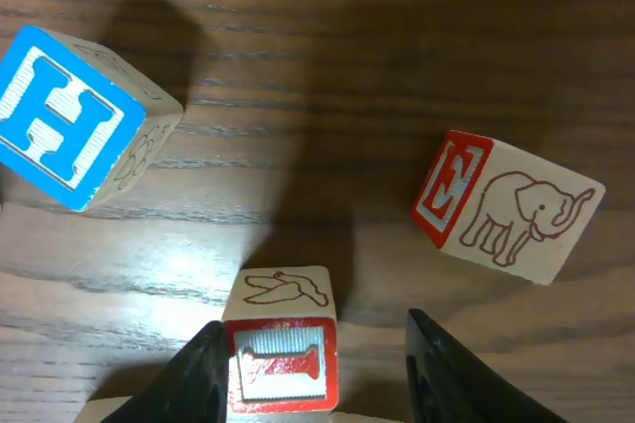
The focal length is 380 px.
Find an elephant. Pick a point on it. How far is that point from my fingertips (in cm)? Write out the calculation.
Where the fingertips would meet: at (303, 349), depth ≈ 9.5 cm
Elephant: at (527, 208), depth ≈ 8.9 cm
Forward = object depth - fingertip depth = 8.9 - 9.5 = -0.6 cm
Right of the fingertips ≈ 5.3 cm
Down from the fingertips ≈ -3.5 cm
Distance = √(forward² + right² + down²) = √((-0.6)² + 5.3² + (-3.5)²) = 6.4 cm
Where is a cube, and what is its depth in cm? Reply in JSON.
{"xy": [280, 314], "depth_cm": 9.7}
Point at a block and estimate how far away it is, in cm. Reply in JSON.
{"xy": [73, 121], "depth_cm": 8.3}
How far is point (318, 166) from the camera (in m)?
0.12
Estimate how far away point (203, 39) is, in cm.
10.7
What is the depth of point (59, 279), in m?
0.12
